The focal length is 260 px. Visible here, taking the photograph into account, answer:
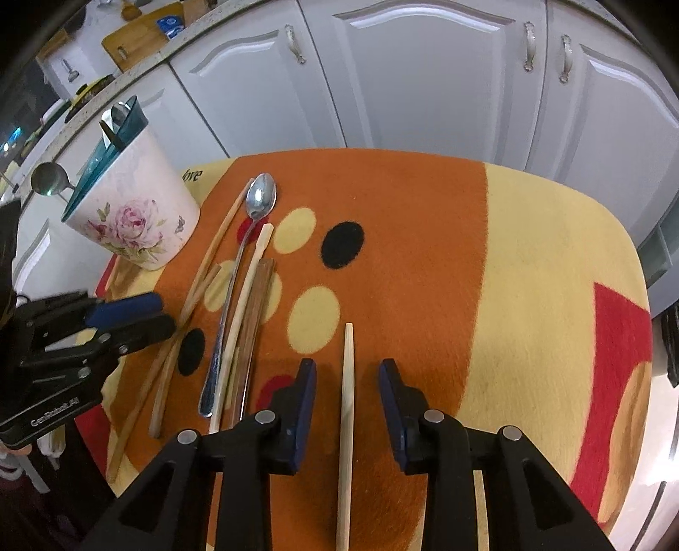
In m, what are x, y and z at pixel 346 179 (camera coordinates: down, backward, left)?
(-0.096, -0.191, -0.004)

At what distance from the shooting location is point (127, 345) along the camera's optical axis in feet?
0.358

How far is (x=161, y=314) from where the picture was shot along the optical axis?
0.435 feet

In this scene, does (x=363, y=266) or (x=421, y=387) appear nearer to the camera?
(x=421, y=387)

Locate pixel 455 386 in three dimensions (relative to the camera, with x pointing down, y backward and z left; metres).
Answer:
(0.042, -0.115, -0.056)

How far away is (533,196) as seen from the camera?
145mm

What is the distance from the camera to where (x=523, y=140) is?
36.2 cm

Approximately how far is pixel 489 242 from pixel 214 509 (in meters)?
0.240

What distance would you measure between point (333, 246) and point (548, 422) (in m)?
0.165

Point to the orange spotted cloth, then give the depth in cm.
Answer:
(425,204), 16.3 cm

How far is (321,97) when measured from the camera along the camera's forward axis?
46.4 cm

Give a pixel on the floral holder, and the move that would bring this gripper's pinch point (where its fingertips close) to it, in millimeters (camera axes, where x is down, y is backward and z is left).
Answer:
(136, 211), offset (-108, -23, 164)

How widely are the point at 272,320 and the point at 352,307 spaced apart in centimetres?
4.9

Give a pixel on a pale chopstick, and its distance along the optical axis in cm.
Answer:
[345,423], 11.8 cm

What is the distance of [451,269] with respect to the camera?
0.140 meters

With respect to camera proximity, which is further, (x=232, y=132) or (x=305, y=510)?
(x=232, y=132)

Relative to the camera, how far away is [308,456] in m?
0.117

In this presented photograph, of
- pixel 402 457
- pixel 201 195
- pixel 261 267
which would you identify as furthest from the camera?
pixel 201 195

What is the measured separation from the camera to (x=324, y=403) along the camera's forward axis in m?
0.127

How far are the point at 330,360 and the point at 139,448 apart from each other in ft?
0.585
